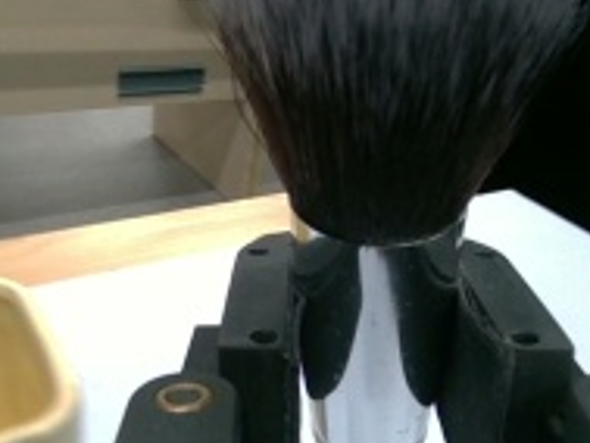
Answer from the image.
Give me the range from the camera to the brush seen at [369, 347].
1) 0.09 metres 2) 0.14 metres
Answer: 1
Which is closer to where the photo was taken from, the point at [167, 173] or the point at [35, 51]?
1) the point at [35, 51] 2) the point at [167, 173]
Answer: 1
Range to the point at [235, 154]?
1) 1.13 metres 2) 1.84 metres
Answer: 2
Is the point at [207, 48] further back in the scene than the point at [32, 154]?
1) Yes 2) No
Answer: 2
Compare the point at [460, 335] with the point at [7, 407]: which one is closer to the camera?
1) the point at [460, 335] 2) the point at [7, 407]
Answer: 1
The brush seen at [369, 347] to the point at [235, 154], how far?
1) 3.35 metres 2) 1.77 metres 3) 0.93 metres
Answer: 2
